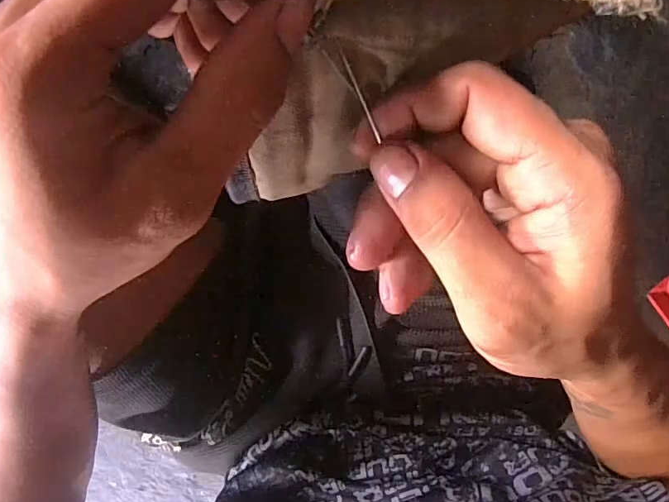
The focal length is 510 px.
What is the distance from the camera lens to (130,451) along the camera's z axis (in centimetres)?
98.5

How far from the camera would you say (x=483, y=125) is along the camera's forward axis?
0.138m

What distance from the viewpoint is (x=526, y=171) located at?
135 millimetres

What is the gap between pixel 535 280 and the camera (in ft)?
0.451

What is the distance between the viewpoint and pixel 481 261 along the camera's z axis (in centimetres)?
13.8

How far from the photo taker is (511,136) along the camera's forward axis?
13.4cm

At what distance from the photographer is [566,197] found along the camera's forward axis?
0.130m

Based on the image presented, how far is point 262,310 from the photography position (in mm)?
350

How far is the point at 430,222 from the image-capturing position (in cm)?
14.2
